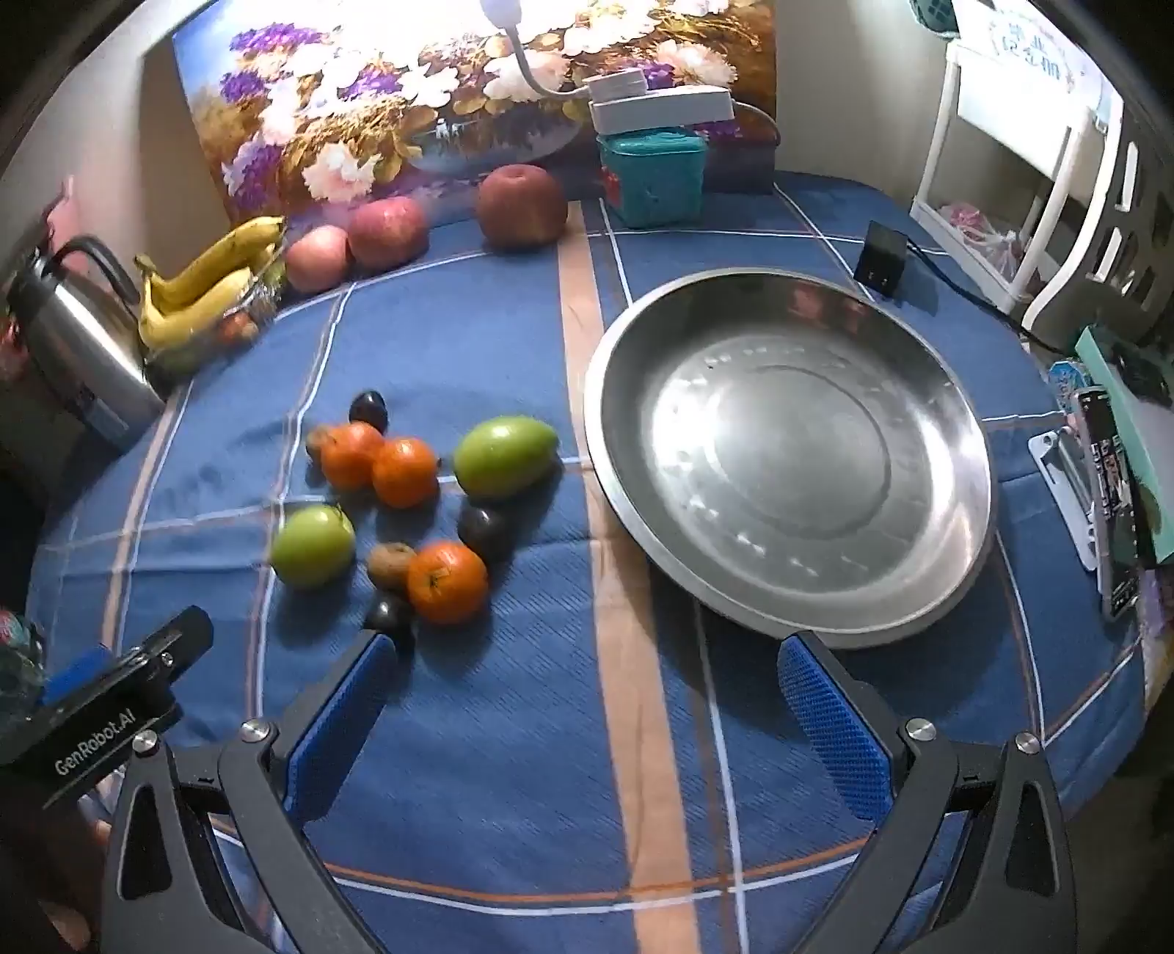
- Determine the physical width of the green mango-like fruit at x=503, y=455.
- About 5.3 centimeters
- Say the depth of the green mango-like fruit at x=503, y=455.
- About 20.8 centimeters
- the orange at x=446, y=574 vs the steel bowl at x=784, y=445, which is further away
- The steel bowl
